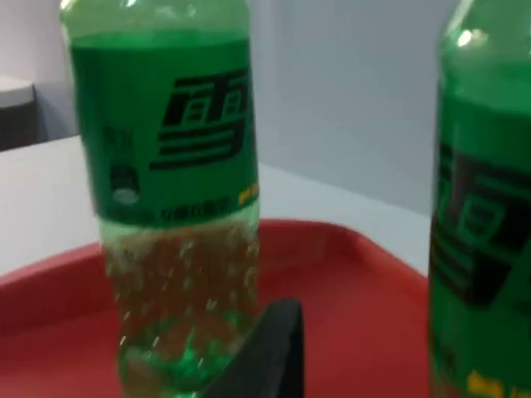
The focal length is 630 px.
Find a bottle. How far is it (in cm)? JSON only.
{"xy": [155, 10], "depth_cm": 19.1}
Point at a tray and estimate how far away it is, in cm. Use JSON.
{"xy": [363, 299], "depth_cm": 34.5}
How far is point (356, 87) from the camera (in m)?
0.48
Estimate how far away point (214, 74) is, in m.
0.20
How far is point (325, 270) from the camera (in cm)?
37.8
